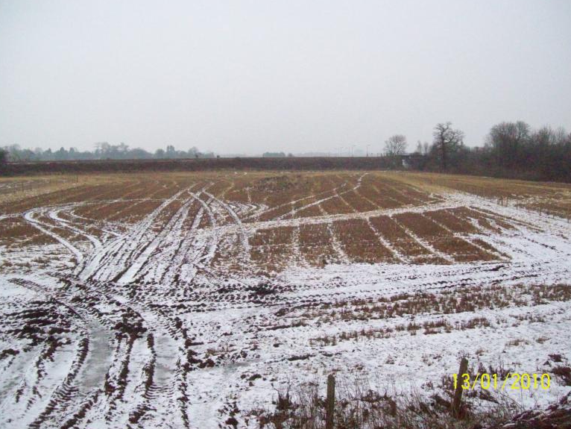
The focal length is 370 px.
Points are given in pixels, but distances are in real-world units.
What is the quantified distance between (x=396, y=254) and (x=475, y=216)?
13580mm

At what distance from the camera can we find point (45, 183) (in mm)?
58033

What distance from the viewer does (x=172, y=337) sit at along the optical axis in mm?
11168

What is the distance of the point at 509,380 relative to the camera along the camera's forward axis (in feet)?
27.8

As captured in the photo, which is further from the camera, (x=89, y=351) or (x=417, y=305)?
(x=417, y=305)

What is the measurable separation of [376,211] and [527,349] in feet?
74.1

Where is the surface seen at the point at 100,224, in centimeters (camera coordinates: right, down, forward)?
(-1382, 78, 2730)

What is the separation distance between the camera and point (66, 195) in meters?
43.1

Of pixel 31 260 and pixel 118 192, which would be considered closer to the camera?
pixel 31 260

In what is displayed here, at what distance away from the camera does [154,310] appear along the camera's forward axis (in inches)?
513

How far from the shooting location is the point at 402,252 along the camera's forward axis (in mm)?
20203

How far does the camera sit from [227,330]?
11646mm

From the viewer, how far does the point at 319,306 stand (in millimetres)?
13445

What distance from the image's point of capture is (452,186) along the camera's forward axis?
51010 millimetres

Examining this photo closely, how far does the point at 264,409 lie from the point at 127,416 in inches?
113

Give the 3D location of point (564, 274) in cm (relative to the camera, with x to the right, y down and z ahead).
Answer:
(1258, 269, 1652)

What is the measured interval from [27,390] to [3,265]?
12031 millimetres

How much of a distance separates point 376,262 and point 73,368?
1369cm

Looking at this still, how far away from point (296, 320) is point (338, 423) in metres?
4.99

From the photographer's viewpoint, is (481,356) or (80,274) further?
(80,274)

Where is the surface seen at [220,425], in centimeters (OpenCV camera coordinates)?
(-134, 432, 751)

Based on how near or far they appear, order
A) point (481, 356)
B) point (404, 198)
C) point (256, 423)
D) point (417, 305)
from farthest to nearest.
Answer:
point (404, 198) → point (417, 305) → point (481, 356) → point (256, 423)

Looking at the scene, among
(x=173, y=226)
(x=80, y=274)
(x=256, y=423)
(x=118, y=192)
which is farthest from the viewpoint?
(x=118, y=192)
